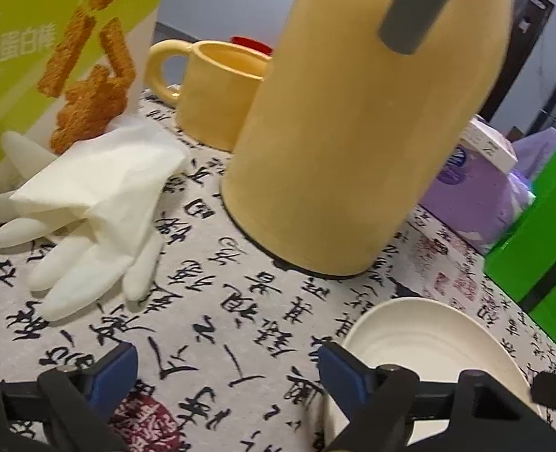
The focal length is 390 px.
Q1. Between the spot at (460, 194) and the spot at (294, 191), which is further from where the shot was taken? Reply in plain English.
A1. Of the two, the spot at (294, 191) and the spot at (460, 194), the farther is the spot at (460, 194).

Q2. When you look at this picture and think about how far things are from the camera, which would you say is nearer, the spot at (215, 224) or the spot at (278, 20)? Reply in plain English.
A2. Depth-wise, of the spot at (215, 224) and the spot at (278, 20), the nearer is the spot at (215, 224).

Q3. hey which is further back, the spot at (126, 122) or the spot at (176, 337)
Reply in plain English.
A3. Between the spot at (126, 122) and the spot at (176, 337), the more distant from the lens is the spot at (126, 122).

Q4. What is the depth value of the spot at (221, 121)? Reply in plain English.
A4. Relative to the camera, the spot at (221, 121) sits at a depth of 32.8 cm.

